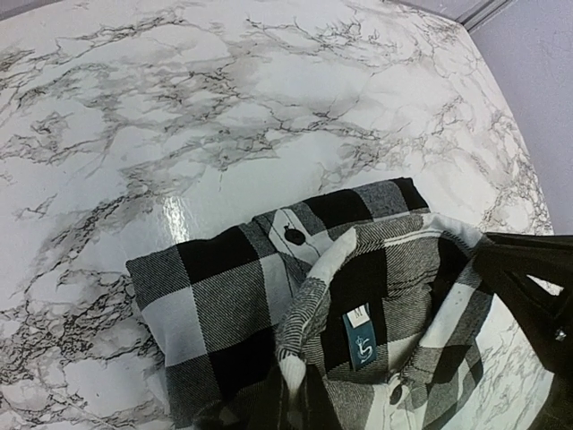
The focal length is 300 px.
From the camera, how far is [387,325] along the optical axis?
14.9 cm

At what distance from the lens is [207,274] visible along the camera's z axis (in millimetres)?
152

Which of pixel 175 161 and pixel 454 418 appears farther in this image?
pixel 454 418

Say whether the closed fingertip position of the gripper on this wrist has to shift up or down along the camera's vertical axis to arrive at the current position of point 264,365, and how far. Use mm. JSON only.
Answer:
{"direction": "down", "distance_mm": 24}

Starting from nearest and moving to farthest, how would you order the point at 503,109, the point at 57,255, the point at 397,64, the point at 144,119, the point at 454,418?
the point at 57,255, the point at 144,119, the point at 454,418, the point at 397,64, the point at 503,109

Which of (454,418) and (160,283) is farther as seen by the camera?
(454,418)

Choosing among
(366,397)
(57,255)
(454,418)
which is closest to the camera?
(366,397)

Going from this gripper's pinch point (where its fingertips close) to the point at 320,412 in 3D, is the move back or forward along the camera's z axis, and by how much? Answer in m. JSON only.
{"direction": "back", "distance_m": 0.029}

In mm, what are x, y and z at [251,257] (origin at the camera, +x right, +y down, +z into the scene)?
(-23, 20, 164)

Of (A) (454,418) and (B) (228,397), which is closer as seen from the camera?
(B) (228,397)

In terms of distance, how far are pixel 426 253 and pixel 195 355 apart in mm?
133

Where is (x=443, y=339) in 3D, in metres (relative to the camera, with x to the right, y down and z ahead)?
(0.087, 0.068, 0.149)

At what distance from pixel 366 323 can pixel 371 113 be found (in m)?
0.21

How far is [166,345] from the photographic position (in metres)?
0.14

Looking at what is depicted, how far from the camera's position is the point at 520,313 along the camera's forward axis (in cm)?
12.5

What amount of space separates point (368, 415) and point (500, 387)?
300 mm

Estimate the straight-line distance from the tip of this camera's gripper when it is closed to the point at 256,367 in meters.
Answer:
0.06

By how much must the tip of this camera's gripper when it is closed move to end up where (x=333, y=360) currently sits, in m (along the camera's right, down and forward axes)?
(0.020, 0.017, 0.048)

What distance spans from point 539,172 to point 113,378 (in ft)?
2.20

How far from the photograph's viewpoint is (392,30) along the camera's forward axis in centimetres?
33.4

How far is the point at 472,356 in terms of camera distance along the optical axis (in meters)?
0.18

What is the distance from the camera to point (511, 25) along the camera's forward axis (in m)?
0.40

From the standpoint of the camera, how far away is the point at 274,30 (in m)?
0.26

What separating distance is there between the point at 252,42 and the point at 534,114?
0.54 m

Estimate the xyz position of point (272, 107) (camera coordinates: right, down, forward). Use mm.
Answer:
(-16, -94, 238)

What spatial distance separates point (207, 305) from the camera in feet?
0.48

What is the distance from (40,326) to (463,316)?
263mm
